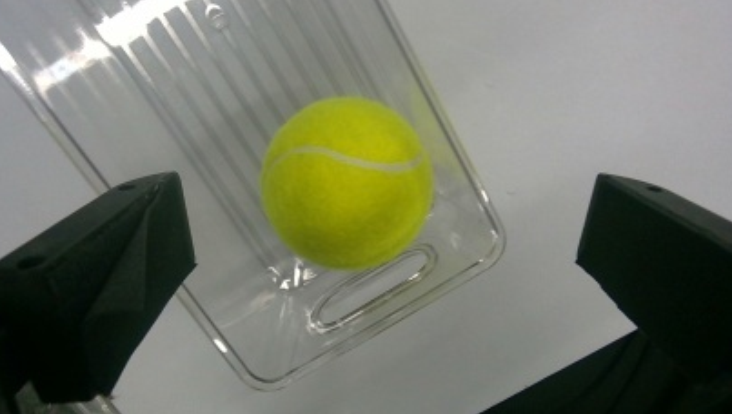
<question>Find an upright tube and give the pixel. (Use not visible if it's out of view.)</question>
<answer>not visible</answer>
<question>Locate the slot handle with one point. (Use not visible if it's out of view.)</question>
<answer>(375, 289)</answer>
